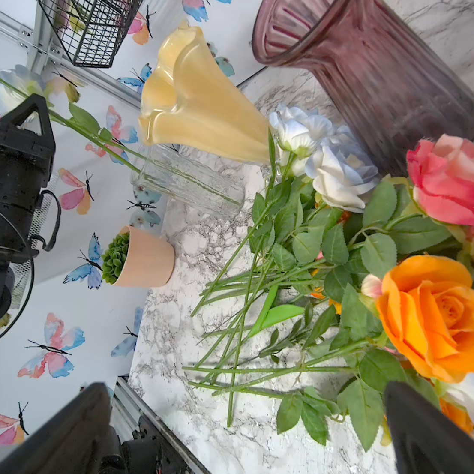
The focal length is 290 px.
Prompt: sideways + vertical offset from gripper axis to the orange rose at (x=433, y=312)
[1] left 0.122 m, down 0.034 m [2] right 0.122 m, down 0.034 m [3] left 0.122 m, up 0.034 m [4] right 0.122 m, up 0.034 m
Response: 2

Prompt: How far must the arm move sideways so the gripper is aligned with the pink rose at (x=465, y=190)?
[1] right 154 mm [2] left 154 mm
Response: 1

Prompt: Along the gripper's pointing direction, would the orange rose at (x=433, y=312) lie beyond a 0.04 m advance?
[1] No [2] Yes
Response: 2

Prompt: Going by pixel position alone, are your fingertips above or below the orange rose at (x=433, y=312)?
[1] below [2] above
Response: 1

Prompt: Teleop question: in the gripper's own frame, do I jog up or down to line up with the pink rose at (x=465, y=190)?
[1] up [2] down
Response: 1

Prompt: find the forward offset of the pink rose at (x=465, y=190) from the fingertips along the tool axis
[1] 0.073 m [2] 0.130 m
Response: 2

